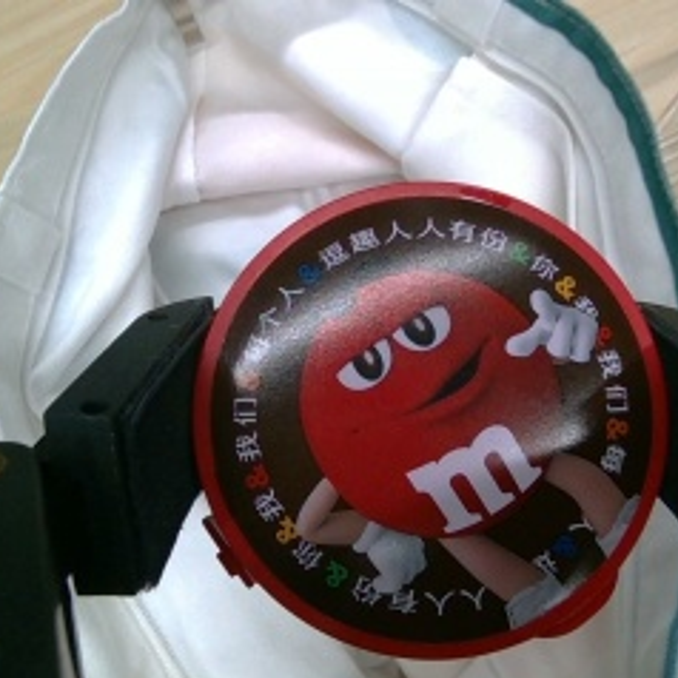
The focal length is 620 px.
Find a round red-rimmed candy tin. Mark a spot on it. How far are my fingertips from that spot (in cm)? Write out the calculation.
Where the fingertips would meet: pixel (434, 353), depth: about 11.2 cm
Round red-rimmed candy tin: pixel (431, 386), depth: about 8.1 cm
Ahead = object depth - fingertip depth = 8.1 - 11.2 = -3.1 cm
Right of the fingertips: about -0.3 cm
Down from the fingertips: about 0.4 cm
Straight-line distance = sqrt(ahead^2 + right^2 + down^2) = sqrt((-3.1)^2 + (-0.3)^2 + 0.4^2) = 3.1 cm
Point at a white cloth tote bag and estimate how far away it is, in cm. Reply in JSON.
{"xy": [229, 118], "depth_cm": 26.7}
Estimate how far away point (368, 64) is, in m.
0.252
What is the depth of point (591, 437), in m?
0.082
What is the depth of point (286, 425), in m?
0.081
